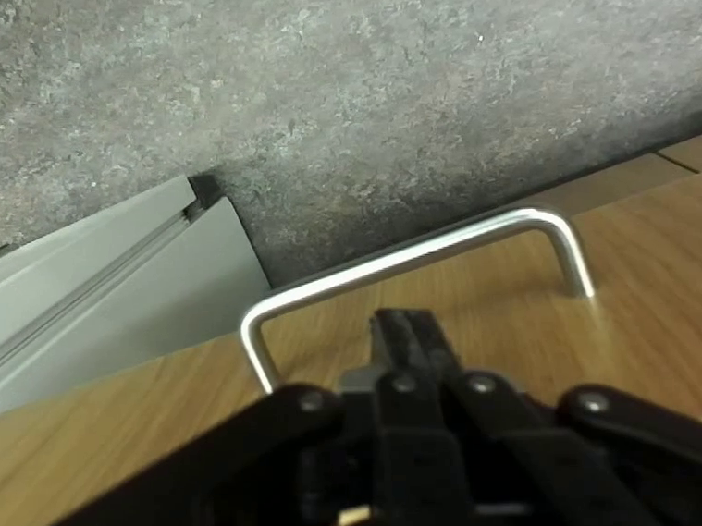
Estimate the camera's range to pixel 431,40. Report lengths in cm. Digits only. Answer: 92.4
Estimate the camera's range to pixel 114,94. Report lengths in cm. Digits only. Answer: 98.7
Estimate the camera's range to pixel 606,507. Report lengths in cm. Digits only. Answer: 9.1
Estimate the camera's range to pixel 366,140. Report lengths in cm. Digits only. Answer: 97.2
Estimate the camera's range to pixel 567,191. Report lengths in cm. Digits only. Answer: 81.4
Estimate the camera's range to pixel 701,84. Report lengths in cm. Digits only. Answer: 91.3
